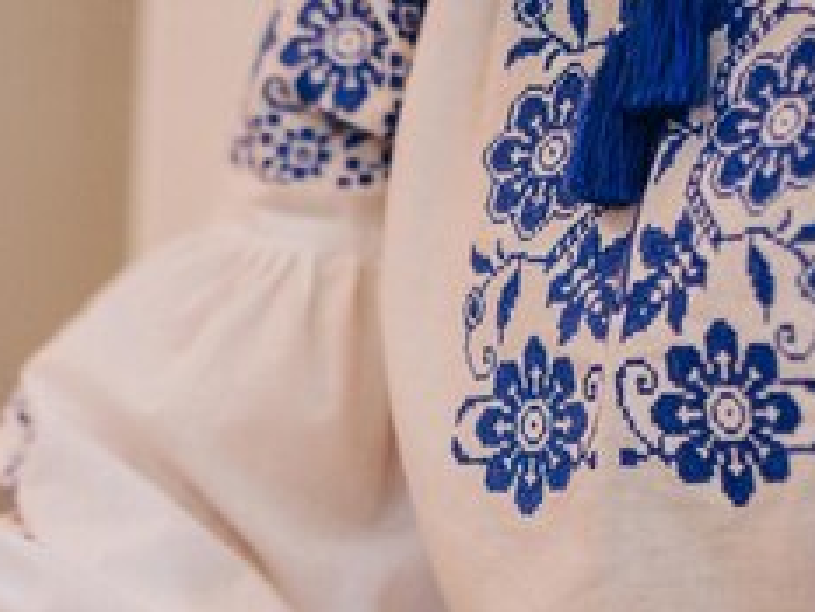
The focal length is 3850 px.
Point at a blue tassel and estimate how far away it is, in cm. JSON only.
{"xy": [613, 138], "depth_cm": 118.0}
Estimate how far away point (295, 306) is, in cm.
134.8
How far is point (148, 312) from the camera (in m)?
1.393
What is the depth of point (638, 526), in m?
1.161
